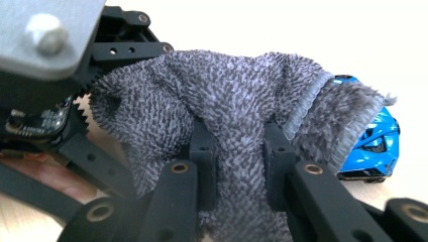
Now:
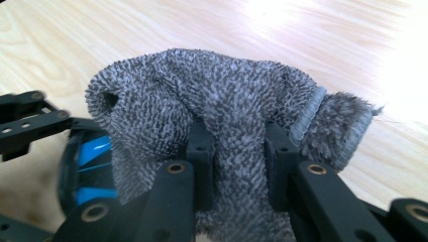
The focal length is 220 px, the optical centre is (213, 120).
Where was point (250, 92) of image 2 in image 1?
moved
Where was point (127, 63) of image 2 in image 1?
moved
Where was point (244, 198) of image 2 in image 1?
moved
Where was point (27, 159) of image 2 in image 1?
hidden
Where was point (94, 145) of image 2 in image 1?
hidden
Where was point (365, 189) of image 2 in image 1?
out of view
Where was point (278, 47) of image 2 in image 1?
[415, 18]
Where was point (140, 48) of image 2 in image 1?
out of view
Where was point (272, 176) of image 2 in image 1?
on the gripper
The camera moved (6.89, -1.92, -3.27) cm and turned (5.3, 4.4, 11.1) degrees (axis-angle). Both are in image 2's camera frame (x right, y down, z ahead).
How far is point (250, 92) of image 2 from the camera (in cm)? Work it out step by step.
Match in image 1: it moved, so can't triangulate
Depth by eye: about 8.3 cm
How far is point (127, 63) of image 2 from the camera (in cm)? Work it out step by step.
Match in image 1: it moved, so can't triangulate
Depth by eye: about 9.2 cm
